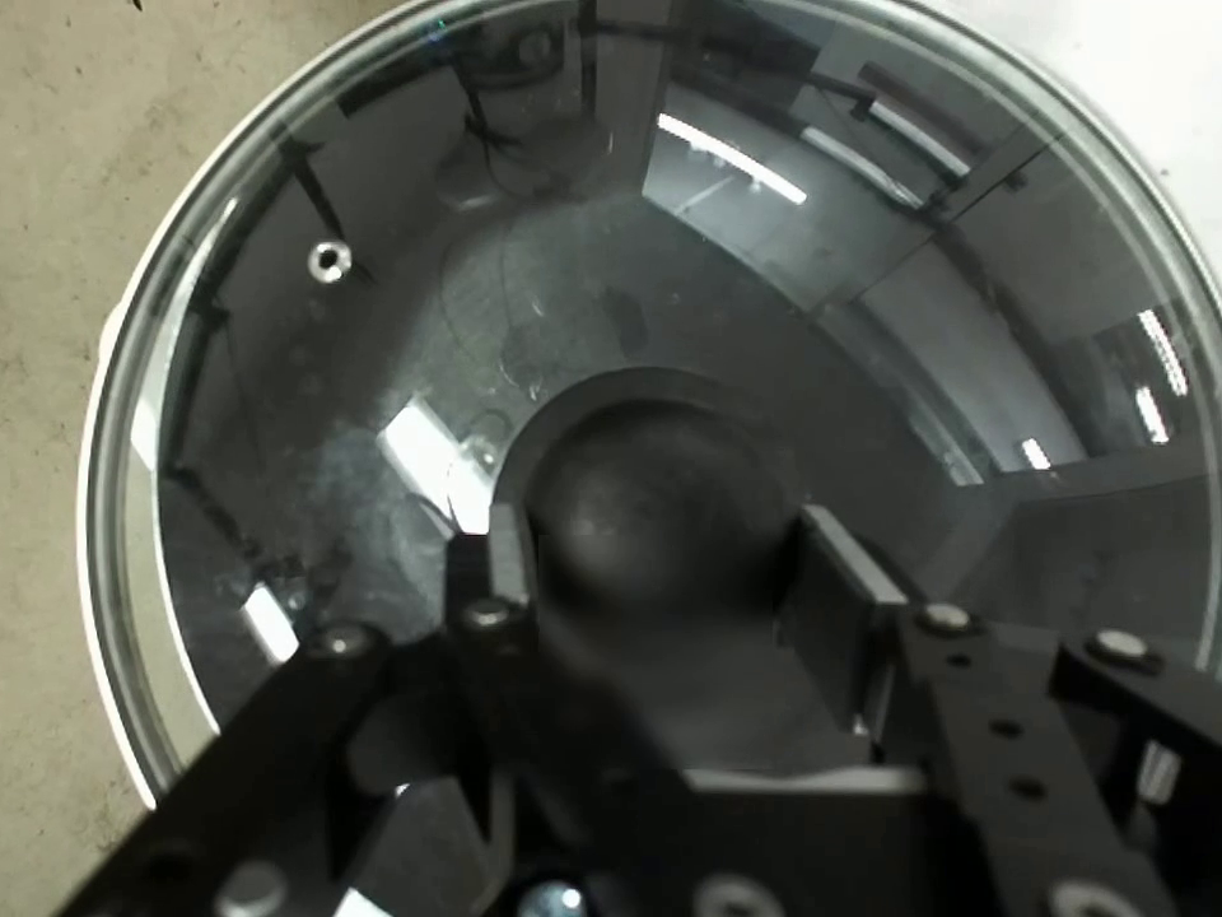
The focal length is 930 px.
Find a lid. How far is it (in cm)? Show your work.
Location: (775, 199)
Edges: (90, 415), (1219, 304)
Apparent size = √((1219 − 90)² + (415 − 304)²) = 1134 px
Actual size ≈ 24.4 cm
Depth = focal length × actual size / apparent size = 930 × 24.4 / 1134 = 20.0 cm
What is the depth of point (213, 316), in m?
0.222
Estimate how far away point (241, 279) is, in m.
0.222
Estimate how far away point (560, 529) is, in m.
0.157
